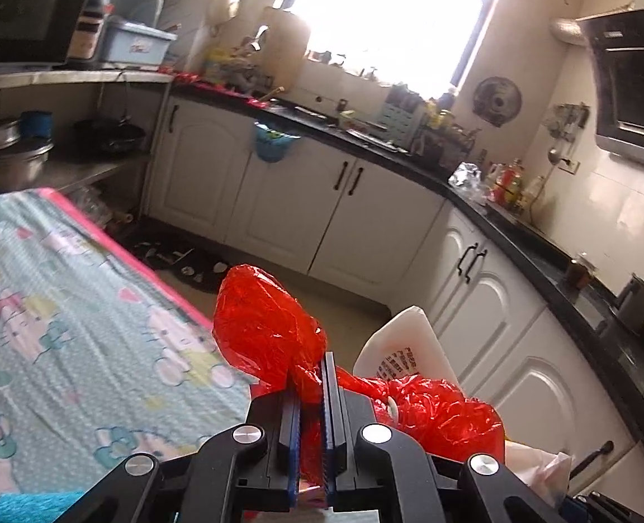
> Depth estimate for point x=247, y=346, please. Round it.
0.1 m.
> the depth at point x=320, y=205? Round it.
1.4 m.
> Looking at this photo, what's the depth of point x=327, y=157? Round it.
1.3 m.
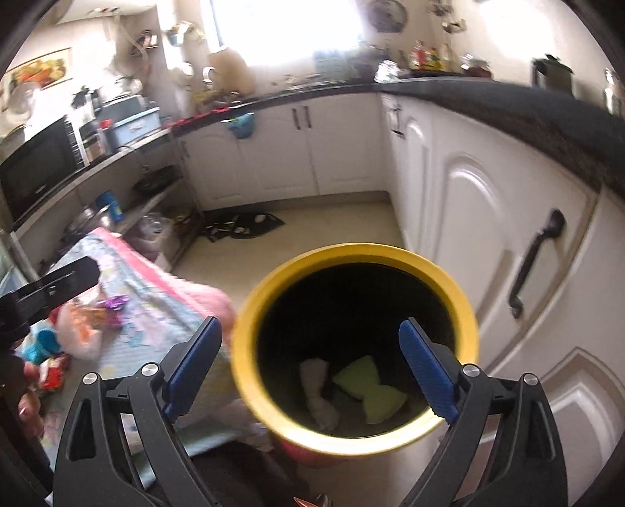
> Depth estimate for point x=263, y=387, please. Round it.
0.2 m.
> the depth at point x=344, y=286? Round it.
0.4 m.
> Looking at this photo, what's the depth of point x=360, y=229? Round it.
1.2 m.
